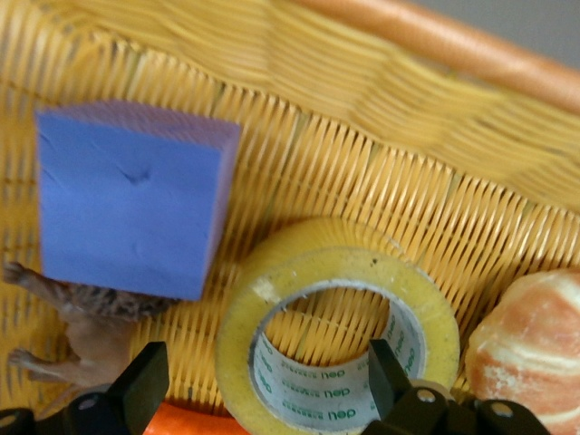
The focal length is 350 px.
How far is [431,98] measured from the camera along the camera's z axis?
0.13 m

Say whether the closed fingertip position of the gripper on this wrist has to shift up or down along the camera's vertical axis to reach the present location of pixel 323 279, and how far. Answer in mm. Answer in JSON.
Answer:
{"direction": "up", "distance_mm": 36}

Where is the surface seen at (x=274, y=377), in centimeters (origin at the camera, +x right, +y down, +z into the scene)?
(-1.0, 8.4, 18.4)

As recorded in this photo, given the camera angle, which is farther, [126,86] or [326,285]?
[126,86]

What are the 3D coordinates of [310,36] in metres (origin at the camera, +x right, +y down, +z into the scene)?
(0.006, -0.061, 0.116)

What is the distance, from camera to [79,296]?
0.516 feet

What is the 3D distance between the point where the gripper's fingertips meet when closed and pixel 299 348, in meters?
0.04

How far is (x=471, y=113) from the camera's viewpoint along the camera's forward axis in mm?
127

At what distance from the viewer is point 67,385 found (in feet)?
0.63

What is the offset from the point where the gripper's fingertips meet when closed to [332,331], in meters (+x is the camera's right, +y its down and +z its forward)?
(0.033, 0.004, 0.036)

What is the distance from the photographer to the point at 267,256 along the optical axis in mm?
153

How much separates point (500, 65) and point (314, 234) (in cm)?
9.0

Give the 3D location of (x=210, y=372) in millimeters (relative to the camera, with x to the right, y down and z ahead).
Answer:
(-47, 88, 201)

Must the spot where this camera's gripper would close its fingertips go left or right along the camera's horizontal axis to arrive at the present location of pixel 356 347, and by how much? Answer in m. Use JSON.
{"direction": "right", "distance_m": 0.048}

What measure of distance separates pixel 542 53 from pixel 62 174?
209 millimetres

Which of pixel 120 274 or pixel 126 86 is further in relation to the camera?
pixel 126 86

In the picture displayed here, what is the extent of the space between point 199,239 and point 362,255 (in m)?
0.06

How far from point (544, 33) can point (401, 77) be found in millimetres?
98

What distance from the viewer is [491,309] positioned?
0.20 m

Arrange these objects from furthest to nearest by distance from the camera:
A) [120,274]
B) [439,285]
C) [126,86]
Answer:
[439,285] > [126,86] > [120,274]

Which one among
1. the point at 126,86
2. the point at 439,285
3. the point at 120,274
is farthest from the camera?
the point at 439,285

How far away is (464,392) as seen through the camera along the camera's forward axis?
7.89 inches

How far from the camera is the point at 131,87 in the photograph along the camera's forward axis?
161 mm

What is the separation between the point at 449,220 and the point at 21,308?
223 millimetres

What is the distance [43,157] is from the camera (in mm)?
107

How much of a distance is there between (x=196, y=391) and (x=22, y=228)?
4.97 inches

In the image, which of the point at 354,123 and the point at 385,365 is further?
the point at 354,123
